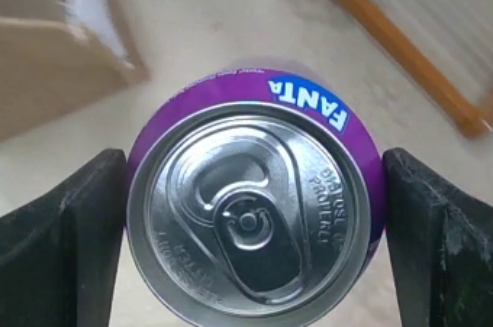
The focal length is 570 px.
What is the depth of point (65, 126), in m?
0.407
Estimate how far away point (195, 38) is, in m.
0.423
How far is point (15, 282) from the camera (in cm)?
7.7
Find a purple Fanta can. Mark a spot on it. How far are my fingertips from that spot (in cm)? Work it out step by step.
Where the fingertips would meet: pixel (256, 159), depth ≈ 15.0 cm
Purple Fanta can: pixel (258, 188), depth ≈ 12.4 cm
Forward = object depth - fingertip depth = 12.4 - 15.0 = -2.6 cm
Right of the fingertips ≈ 0.1 cm
Down from the fingertips ≈ 0.4 cm
Total distance = sqrt(forward^2 + right^2 + down^2) = sqrt((-2.6)^2 + 0.1^2 + 0.4^2) = 2.6 cm
